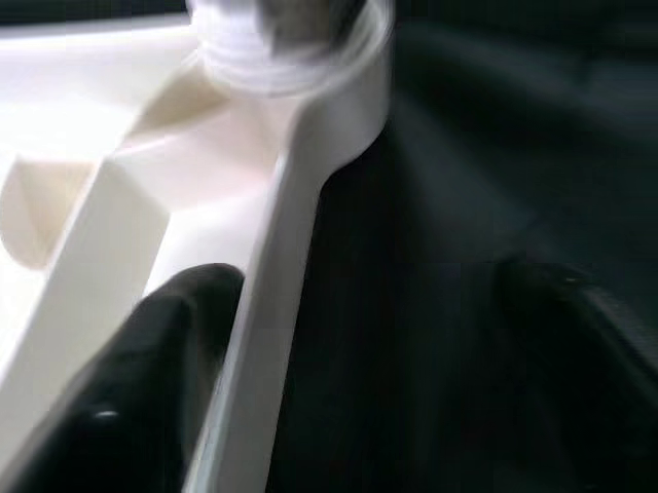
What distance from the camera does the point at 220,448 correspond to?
0.233 ft

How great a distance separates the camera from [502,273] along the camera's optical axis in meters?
0.103

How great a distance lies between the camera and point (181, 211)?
179 mm

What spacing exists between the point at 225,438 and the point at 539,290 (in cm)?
6.6

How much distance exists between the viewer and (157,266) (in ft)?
0.525

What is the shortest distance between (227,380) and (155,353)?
2.0 centimetres

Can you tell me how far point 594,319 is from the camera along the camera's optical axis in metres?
0.067

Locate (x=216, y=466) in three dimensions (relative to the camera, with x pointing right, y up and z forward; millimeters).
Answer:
(-19, -37, 69)

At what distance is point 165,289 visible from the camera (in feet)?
0.260

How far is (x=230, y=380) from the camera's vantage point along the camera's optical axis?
0.259ft

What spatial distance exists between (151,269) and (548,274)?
0.445 feet

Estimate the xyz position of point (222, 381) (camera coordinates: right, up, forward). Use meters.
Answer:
(-0.020, -0.025, 0.077)

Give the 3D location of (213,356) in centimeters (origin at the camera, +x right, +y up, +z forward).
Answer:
(-2.2, -2.0, 7.6)

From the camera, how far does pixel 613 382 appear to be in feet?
0.203

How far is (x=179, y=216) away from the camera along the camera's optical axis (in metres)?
0.177

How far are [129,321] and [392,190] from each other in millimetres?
117
